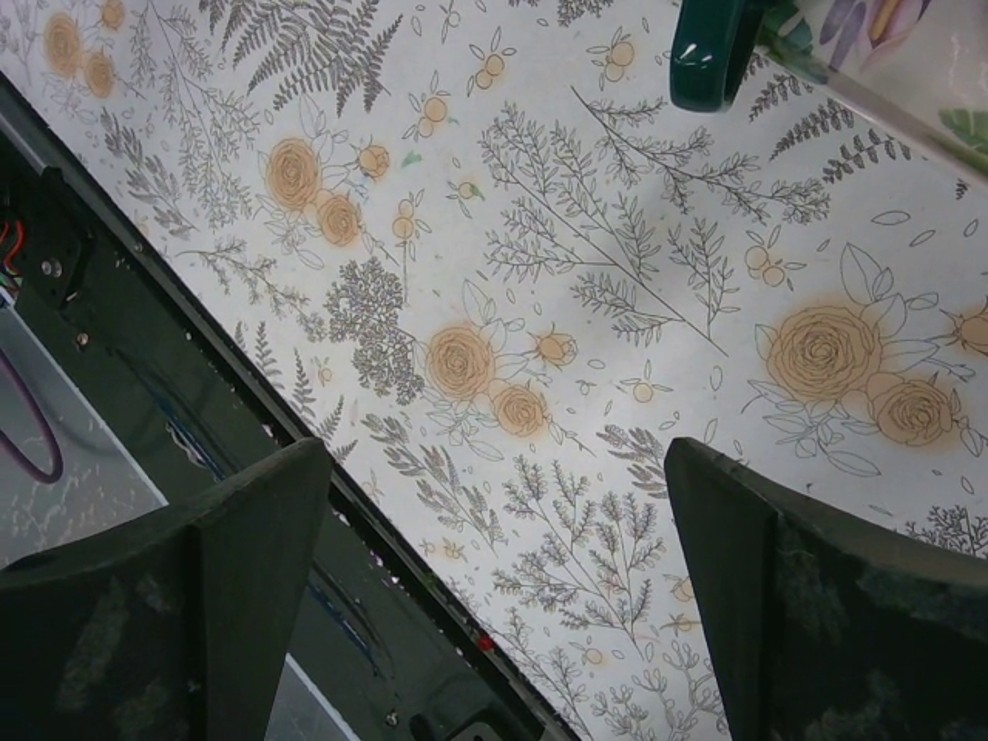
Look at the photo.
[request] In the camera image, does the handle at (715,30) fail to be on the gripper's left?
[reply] yes
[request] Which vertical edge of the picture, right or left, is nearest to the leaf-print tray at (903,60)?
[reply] right
